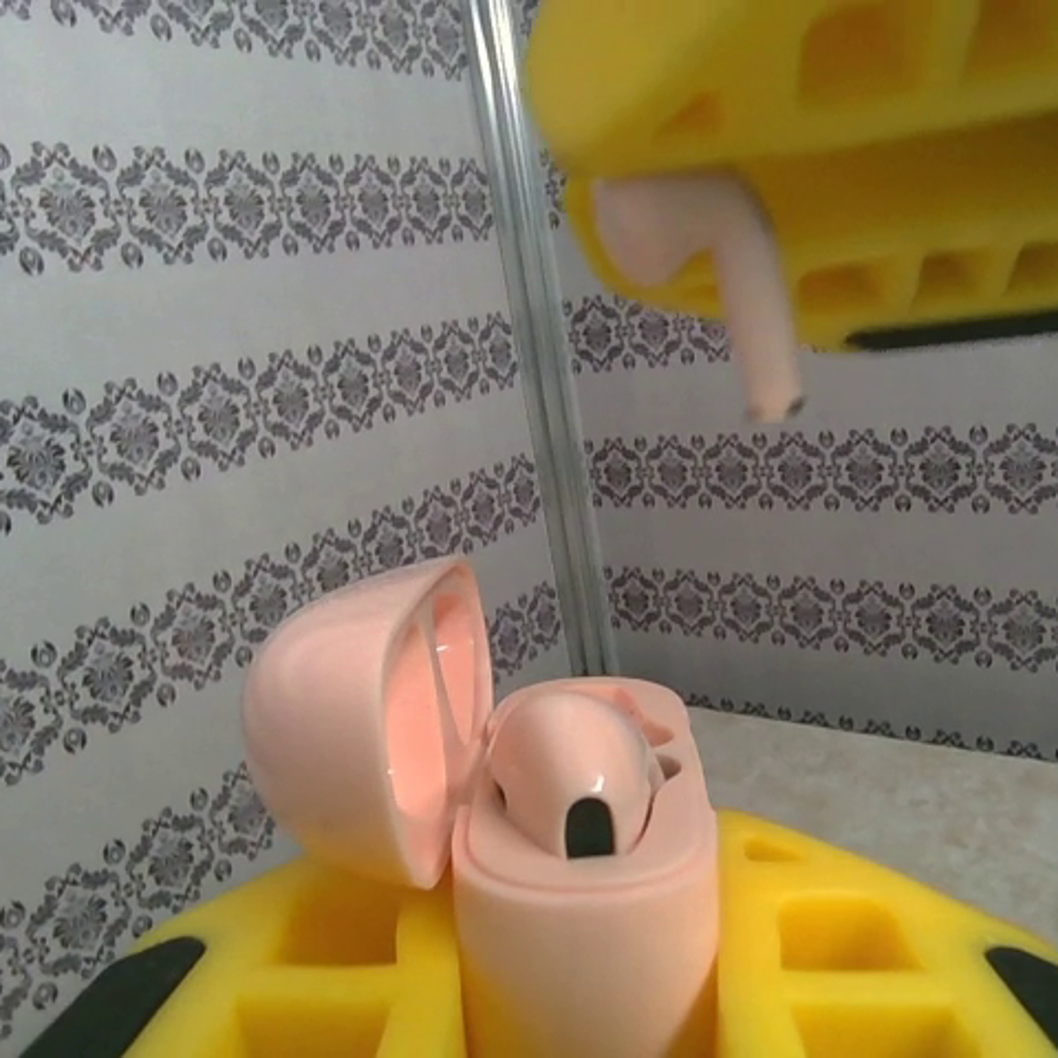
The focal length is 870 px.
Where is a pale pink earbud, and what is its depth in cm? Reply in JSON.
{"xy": [574, 770], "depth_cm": 6.4}
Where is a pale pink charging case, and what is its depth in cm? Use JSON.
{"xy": [369, 695], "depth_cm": 6.1}
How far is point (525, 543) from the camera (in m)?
0.85
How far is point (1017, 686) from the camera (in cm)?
69.8
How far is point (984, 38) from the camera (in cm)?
6.8
